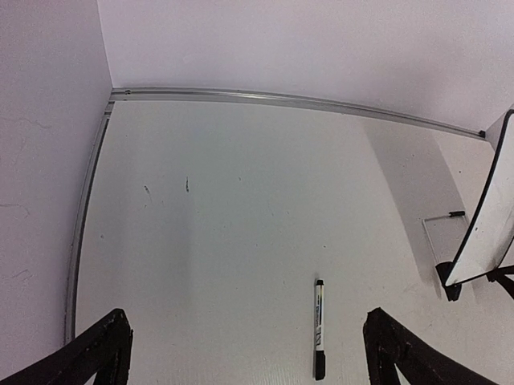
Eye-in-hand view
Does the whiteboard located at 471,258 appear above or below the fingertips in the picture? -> above
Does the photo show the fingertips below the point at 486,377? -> no
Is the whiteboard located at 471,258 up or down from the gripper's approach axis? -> down
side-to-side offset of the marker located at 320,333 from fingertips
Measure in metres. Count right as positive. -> +0.094
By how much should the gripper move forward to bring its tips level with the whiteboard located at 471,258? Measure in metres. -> 0.196
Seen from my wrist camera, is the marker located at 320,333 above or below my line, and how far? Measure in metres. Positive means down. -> +0.234
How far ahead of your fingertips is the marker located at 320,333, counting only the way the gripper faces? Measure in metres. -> 0.150
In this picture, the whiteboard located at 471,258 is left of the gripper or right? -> right
